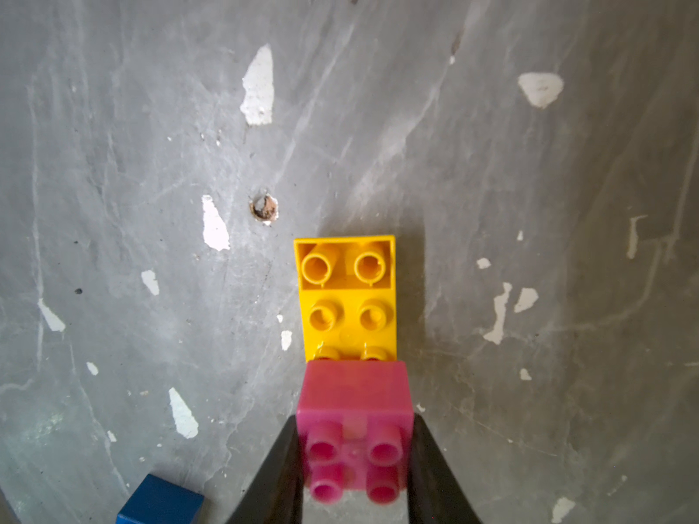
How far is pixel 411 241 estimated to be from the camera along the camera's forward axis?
0.109m

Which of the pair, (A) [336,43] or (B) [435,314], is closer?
(A) [336,43]

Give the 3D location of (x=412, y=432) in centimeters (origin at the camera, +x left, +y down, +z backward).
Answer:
(-1.7, 4.3, -8.0)

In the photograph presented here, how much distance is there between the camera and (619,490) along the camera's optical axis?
12.8cm

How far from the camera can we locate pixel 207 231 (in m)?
0.116

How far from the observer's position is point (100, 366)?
139mm

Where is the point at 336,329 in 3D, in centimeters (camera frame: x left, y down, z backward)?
(0.4, 2.1, -9.8)

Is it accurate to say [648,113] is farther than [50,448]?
No

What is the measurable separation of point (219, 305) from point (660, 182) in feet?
0.536

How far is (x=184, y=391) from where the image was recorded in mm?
138

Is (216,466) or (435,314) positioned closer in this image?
(435,314)

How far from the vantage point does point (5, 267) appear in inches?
5.10

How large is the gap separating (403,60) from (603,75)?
0.199 ft

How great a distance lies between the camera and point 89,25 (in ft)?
0.330

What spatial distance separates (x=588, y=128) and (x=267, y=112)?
105mm

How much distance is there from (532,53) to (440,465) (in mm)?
113

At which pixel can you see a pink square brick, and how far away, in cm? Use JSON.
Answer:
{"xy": [354, 395], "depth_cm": 8.3}

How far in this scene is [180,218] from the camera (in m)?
0.115
